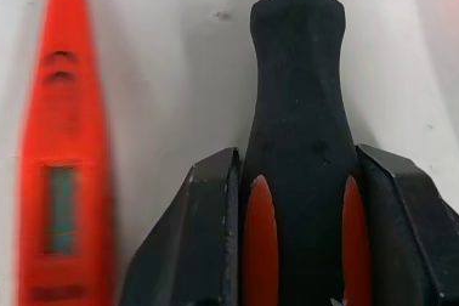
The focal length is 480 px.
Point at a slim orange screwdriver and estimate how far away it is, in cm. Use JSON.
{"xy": [64, 234], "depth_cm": 8.6}
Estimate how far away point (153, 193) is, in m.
0.098
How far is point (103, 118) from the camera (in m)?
0.099
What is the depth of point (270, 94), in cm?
8.8
